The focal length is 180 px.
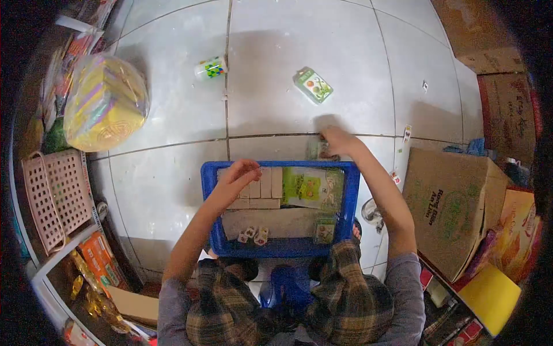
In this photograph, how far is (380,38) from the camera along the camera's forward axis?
38.4 centimetres

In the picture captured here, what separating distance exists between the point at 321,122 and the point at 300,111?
0.062 m

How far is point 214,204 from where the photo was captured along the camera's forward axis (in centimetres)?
28.9

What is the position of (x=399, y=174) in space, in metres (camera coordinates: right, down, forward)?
(0.397, -0.004, 0.484)

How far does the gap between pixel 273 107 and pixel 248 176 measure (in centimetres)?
21.8

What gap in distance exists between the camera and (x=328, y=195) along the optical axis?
0.432m

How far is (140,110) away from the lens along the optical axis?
378 millimetres

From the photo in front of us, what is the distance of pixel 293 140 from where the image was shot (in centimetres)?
46.1

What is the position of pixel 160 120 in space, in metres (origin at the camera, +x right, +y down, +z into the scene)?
(-0.353, -0.162, 0.417)

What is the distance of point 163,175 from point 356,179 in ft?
1.780

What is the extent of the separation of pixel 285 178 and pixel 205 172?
0.198m

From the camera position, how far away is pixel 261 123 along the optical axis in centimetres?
43.9

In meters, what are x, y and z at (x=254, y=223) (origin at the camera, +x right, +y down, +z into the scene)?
(-0.067, 0.131, 0.474)

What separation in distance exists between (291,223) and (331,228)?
0.112 metres

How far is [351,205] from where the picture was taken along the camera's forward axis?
41.2 cm

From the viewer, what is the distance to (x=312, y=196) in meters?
0.443

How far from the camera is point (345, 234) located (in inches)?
16.85
